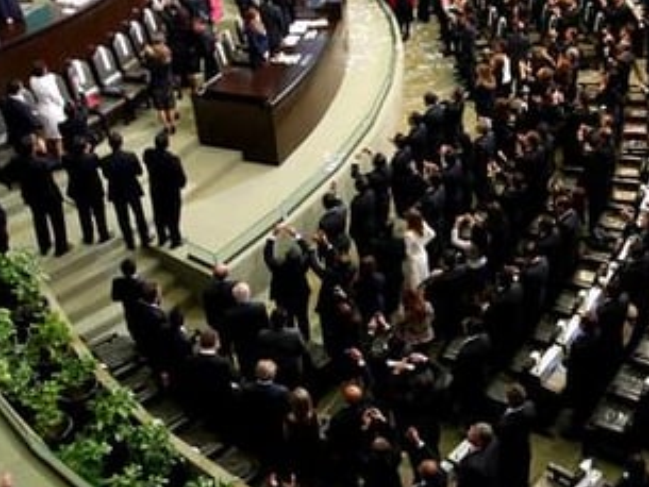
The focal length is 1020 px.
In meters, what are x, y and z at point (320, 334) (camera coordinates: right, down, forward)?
(-0.01, 0.94, 11.09)

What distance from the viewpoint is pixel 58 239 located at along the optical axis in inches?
441

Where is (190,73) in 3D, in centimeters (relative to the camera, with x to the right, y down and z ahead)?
(-184, -241, 1474)

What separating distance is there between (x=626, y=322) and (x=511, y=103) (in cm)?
457

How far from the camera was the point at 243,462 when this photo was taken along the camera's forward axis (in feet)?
29.2

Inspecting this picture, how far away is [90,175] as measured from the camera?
432 inches

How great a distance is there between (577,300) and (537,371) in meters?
1.51

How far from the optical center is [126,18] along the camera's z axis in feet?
50.7

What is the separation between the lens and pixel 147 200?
12323 millimetres

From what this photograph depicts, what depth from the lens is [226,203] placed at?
12.3m

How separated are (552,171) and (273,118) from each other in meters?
3.43

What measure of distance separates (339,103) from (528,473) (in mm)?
7700

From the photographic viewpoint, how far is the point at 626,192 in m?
12.2

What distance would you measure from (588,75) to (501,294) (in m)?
8.26

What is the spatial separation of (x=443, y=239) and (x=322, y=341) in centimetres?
164

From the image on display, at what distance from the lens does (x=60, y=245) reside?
36.8ft

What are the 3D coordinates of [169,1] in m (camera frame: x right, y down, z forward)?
(-2.29, -3.66, 15.71)

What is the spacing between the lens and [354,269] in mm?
10110

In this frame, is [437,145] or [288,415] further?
[437,145]

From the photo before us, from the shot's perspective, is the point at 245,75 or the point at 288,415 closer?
the point at 288,415
